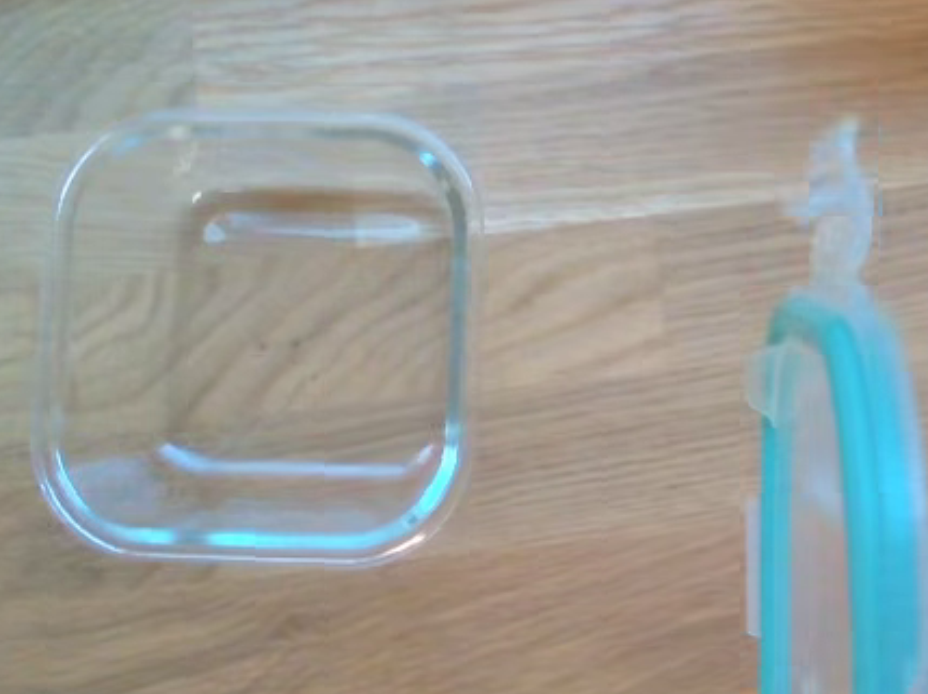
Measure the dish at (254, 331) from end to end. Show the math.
True span ≈ 14.6 cm
Edges: (243, 561), (267, 117)
Span in pixels = √((267 − 243)² + (561 − 117)²) = 445 px
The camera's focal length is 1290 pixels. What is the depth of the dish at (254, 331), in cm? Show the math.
Distance from the camera = focal length × true span ÷ span in pixels = 1290 × 14.6 ÷ 445 = 42.3 cm
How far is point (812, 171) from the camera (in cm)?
42.7
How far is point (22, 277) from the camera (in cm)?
44.3
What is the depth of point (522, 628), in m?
0.416
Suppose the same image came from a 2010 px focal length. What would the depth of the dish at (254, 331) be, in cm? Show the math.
Distance from the camera = focal length × true span ÷ span in pixels = 2010 × 14.6 ÷ 445 = 65.9 cm
